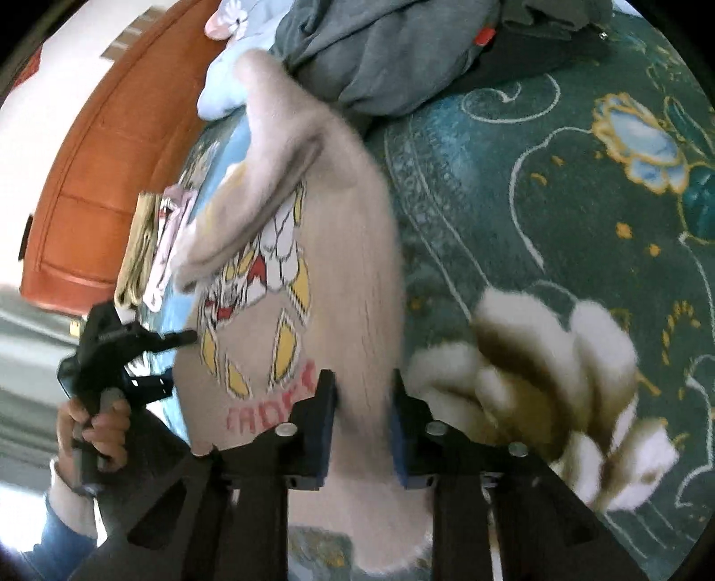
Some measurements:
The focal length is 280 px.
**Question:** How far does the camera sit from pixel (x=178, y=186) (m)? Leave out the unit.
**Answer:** 0.548

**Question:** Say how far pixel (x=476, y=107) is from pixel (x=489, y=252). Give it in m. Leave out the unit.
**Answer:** 0.110

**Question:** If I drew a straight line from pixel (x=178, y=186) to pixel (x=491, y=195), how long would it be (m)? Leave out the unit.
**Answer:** 0.714

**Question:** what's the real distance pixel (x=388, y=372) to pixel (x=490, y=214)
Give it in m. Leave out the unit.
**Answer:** 0.096

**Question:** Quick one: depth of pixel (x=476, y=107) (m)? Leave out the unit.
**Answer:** 0.139

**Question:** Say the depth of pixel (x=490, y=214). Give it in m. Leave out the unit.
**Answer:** 0.128

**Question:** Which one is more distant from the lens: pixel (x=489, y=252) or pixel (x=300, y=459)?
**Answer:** pixel (x=489, y=252)

